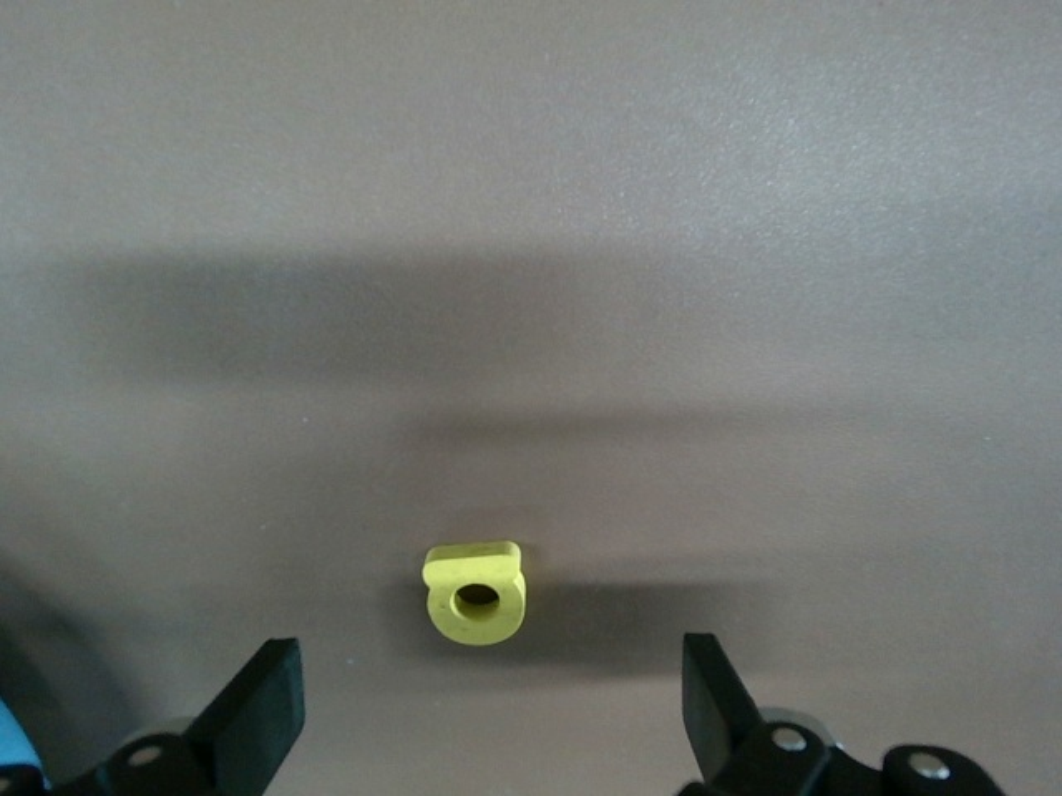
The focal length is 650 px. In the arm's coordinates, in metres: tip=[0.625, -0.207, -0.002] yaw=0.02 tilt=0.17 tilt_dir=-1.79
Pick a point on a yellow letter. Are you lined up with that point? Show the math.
Yellow letter: pixel (475, 594)
Spot straight below the gripper: (495, 648)
Offset right in the picture ≈ -0.005 m
Offset up in the picture ≈ 0.013 m
Picture right, in the arm's axes = (cos(yaw), sin(yaw)) = (cos(0.02), sin(0.02)) = (1.000, 0.020)
Picture up, in the arm's axes = (-sin(yaw), cos(yaw)) = (-0.020, 1.000)
Move = offset right × picture right + offset up × picture up = -0.005 × (1.000, 0.020) + 0.013 × (-0.020, 1.000) = (-0.005, 0.013) m
Goal = tip + move = (0.625, -0.207) + (-0.005, 0.013) = (0.620, -0.194) m
Length of the move = √((-0.005)² + 0.013²) = 0.014 m
Lined up (within 0.02 m)? 0.014 < 0.02, so yes
